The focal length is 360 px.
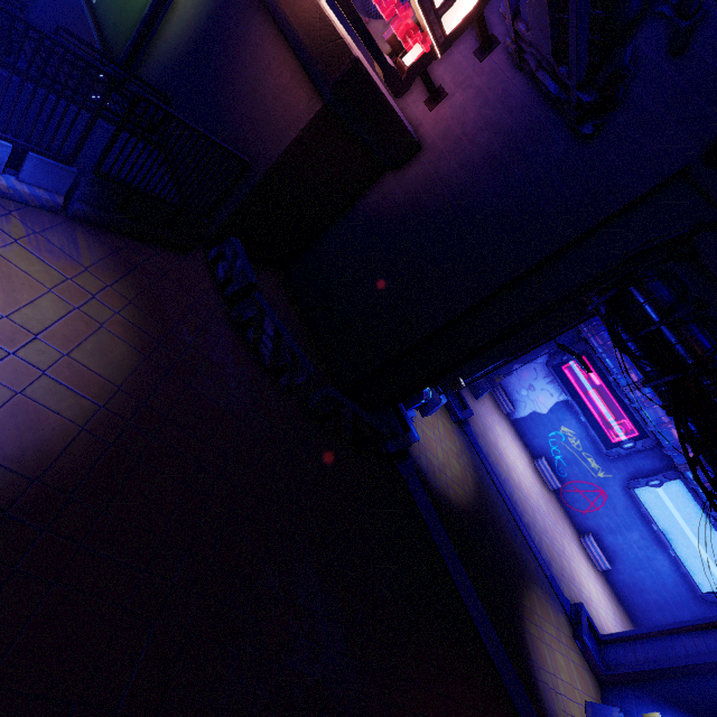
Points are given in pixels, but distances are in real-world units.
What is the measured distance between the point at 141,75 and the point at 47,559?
14.0 meters

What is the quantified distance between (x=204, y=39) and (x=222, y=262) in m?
6.37

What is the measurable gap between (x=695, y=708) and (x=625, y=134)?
17.7 m

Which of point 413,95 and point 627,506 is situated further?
point 627,506

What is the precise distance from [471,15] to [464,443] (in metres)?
15.1

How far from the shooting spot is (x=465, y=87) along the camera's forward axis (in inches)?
360

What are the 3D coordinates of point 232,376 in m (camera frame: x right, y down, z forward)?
(-2.81, 0.41, 8.00)

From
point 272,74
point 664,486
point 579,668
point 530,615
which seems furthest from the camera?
point 664,486

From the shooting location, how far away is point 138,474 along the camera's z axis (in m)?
5.47

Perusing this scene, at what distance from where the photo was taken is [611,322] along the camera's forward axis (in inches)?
471

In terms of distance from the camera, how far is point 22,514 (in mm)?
4273

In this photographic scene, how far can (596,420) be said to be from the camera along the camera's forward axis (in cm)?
2450

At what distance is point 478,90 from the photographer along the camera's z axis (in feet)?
29.5

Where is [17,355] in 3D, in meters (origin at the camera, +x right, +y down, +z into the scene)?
(-4.84, -0.04, 5.09)

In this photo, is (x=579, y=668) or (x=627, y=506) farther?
(x=627, y=506)

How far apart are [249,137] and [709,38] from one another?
31.5 feet

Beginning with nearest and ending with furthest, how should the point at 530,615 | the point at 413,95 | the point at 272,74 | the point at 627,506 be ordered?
the point at 272,74
the point at 413,95
the point at 530,615
the point at 627,506

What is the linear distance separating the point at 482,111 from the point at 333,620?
38.8 feet

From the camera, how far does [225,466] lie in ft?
22.0

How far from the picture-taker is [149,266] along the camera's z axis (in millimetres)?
7859

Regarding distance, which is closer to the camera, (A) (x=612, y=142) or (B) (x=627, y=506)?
(A) (x=612, y=142)

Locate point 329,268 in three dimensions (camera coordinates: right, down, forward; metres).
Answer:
(-0.90, -2.83, 11.25)

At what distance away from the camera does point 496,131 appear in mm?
8742
